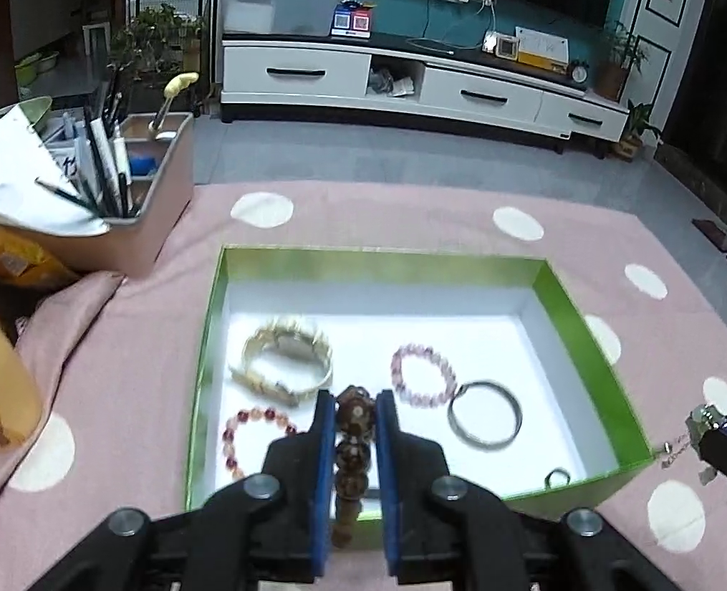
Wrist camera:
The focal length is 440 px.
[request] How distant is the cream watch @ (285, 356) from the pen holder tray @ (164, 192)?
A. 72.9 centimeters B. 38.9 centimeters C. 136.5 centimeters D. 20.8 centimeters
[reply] D. 20.8 centimeters
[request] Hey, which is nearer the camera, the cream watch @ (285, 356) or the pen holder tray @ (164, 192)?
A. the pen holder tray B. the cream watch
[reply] B. the cream watch
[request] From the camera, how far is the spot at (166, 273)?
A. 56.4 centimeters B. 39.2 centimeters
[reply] B. 39.2 centimeters
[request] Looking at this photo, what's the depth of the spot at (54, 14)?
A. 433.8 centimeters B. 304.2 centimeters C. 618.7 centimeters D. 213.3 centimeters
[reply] D. 213.3 centimeters
